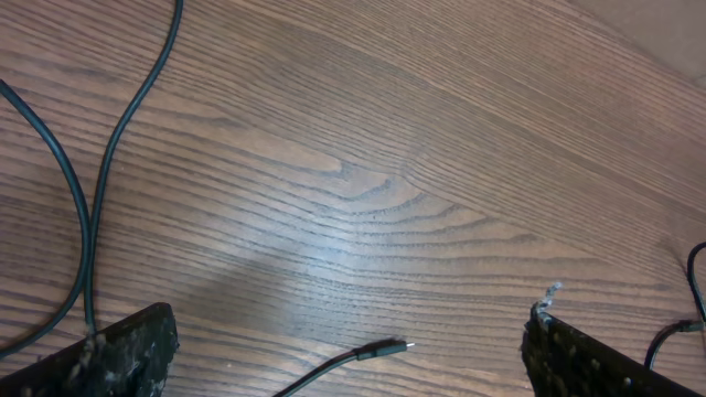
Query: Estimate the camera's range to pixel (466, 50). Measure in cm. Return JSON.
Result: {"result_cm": 31.2}
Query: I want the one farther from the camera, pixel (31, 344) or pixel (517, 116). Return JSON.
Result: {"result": "pixel (517, 116)"}
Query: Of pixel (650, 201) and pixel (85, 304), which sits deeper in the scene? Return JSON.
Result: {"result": "pixel (650, 201)"}
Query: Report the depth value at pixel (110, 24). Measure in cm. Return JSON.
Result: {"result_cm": 21.5}
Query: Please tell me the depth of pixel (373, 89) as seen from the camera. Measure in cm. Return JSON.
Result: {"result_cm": 27.4}
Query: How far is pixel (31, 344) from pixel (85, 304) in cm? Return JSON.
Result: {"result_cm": 2.9}
